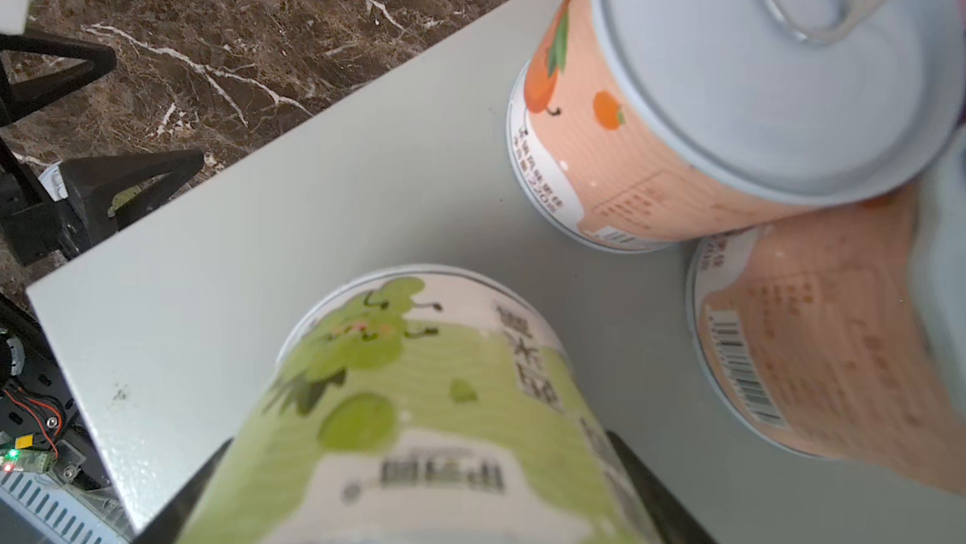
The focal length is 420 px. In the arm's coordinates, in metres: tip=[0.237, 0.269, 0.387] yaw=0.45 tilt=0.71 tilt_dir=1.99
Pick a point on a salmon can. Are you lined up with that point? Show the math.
Salmon can: at (739, 86)
Spot straight below the gripper: (414, 430)
Error right in the image ~ 0.059 m
Error up in the image ~ 0.068 m
Image right, in the arm's axes = (cos(yaw), sin(yaw)) = (cos(0.45), sin(0.45)) = (0.900, 0.435)
Image up, in the arm's axes = (-sin(yaw), cos(yaw)) = (-0.435, 0.900)
Move = error right * image right + error up * image up = 0.059 * (0.900, 0.435) + 0.068 * (-0.435, 0.900) = (0.024, 0.087) m
New position = tip + move = (0.237, 0.269) + (0.024, 0.087) = (0.261, 0.356) m
Length of the move = sqrt(0.024**2 + 0.087**2) = 0.090 m
Lined up (within 0.02 m)? 0.090 >= 0.02, so no
